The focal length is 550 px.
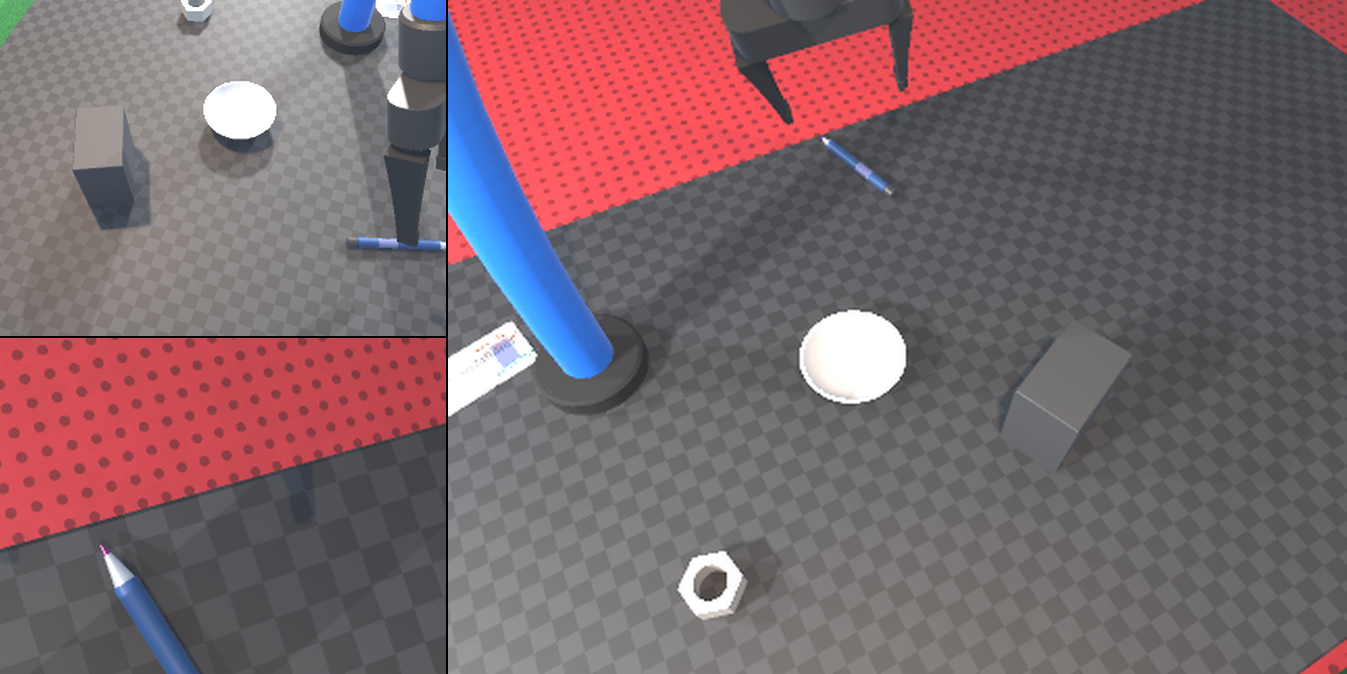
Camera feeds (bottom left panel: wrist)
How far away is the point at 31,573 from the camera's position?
201mm

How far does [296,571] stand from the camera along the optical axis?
230 mm

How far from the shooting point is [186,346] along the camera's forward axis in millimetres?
980

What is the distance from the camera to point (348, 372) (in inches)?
41.60

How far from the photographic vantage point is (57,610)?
7.91 inches

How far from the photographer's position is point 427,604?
0.798 feet

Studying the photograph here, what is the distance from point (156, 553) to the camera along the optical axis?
216 millimetres

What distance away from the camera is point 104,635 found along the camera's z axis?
204 mm

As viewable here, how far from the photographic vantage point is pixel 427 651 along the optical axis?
0.783 feet
